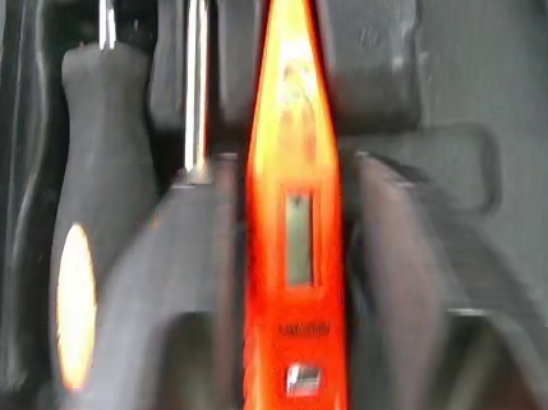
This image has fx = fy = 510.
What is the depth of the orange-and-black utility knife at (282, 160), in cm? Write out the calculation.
Physical span ≈ 1.6 cm
Opposite edges: (248, 160), (337, 160)
Span in the image = 337 - 248 = 89 px
Distance = focal length * physical span / span in the image = 510 * 1.6 / 89 = 9.2 cm
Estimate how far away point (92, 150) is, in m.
0.106
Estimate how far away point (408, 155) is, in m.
0.110
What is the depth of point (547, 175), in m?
0.104
